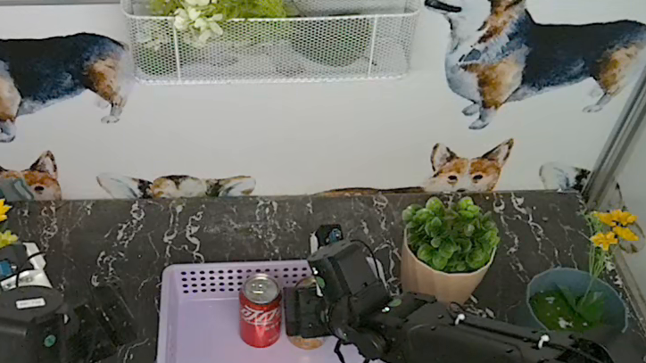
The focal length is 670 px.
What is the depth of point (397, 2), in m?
0.950
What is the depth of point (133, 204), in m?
1.248
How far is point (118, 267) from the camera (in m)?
1.147
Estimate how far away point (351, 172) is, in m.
1.252
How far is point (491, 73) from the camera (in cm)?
109.4
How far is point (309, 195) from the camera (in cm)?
127.5
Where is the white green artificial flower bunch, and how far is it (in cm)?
(194, 9), 81.1 cm
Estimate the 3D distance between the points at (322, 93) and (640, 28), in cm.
49.6
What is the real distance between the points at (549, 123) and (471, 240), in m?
0.327
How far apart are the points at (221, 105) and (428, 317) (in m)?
0.592
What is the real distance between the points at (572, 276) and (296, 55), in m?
0.518
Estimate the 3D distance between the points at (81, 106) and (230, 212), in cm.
31.9
